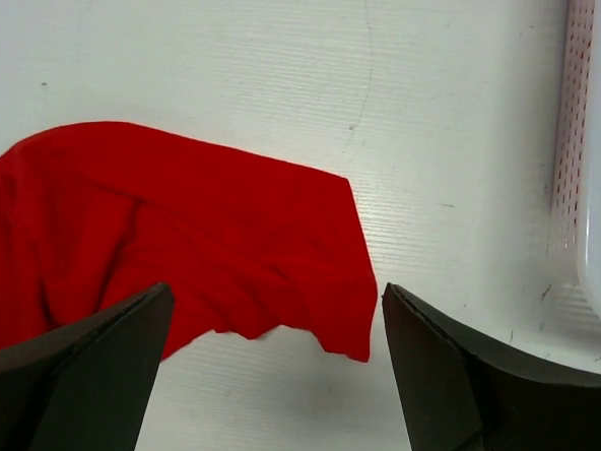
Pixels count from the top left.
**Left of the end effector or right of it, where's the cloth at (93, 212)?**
left

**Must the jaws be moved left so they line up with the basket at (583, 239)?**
No

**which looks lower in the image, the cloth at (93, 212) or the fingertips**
The fingertips

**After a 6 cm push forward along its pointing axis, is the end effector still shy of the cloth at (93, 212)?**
Yes

